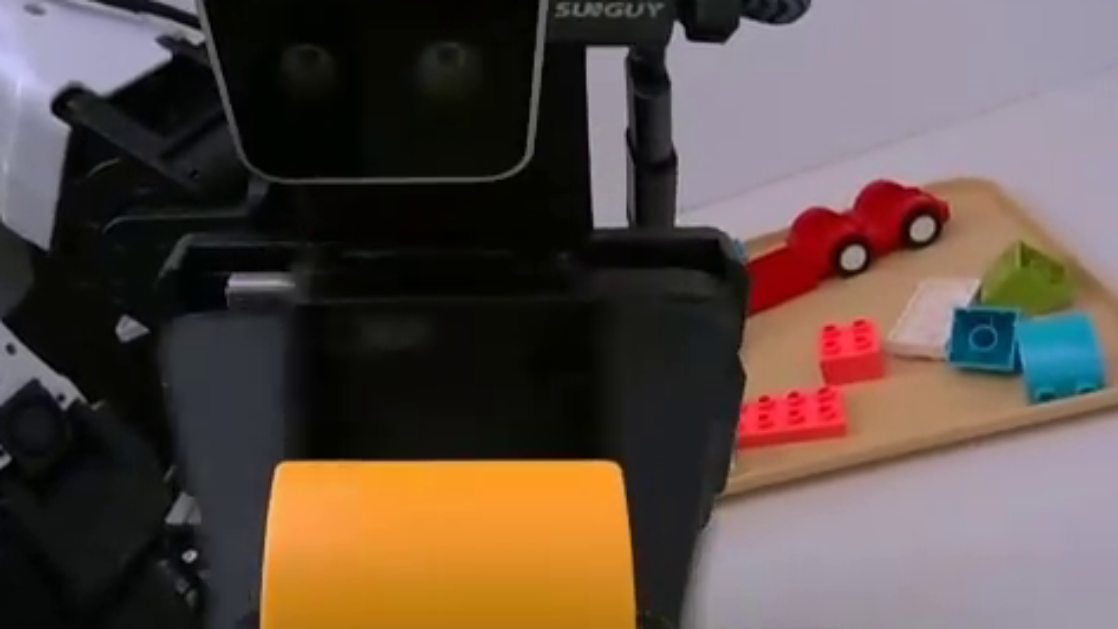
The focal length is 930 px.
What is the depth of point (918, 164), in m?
0.713
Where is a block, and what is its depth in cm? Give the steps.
Pixel: (849, 344)
Edge pixels: (846, 324), (856, 382)
Size in the image = sqrt((856 - 846)^2 + (382 - 324)^2) = 59 px
True size: about 3.4 cm
Distance = focal length * true size / size in the image = 930 * 3.4 / 59 = 53.6 cm
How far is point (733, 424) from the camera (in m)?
0.131
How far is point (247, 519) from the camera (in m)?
0.120
